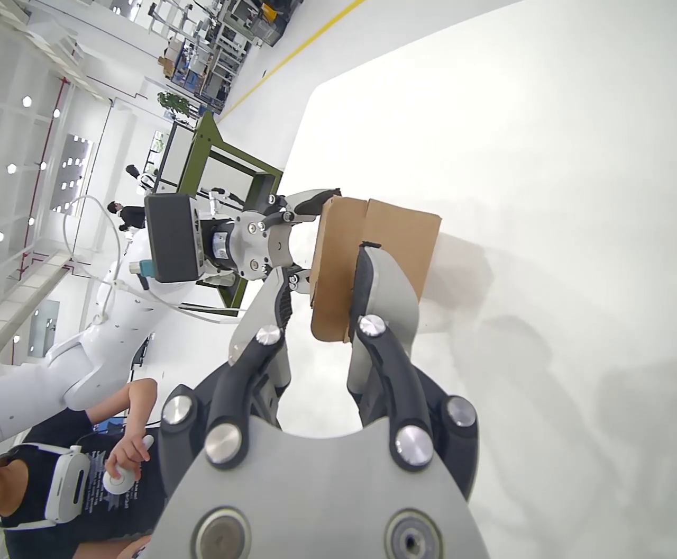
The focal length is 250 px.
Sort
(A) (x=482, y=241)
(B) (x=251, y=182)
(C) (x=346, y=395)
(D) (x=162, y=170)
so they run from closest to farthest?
(A) (x=482, y=241) → (C) (x=346, y=395) → (B) (x=251, y=182) → (D) (x=162, y=170)

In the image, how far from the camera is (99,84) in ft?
14.822

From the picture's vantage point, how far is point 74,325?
4773mm

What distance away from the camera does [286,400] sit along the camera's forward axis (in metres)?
0.402

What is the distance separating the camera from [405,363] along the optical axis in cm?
7.7

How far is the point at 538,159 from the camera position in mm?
187

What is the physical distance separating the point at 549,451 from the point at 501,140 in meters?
0.243

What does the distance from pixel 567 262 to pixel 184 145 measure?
1.857 metres

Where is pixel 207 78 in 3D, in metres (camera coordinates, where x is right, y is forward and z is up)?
(-2.273, 4.708, 3.733)

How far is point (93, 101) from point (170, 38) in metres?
1.955

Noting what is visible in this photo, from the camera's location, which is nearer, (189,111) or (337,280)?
(337,280)

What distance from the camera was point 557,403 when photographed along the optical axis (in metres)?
0.153

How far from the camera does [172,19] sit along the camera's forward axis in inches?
161.69

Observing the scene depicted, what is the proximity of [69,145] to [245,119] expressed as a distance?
3.792 m

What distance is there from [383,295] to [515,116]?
0.230 m

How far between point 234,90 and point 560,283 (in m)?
6.174

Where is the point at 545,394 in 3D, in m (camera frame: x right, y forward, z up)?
(0.149, 0.159, -0.083)

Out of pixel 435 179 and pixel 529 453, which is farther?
pixel 435 179

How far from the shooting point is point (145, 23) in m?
4.198

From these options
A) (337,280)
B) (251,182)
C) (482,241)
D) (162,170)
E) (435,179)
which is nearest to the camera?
(337,280)

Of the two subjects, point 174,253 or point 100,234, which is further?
point 100,234

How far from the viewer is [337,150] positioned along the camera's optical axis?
0.420m

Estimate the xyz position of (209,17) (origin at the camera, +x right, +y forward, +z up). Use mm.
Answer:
(-1987, 4059, 4397)
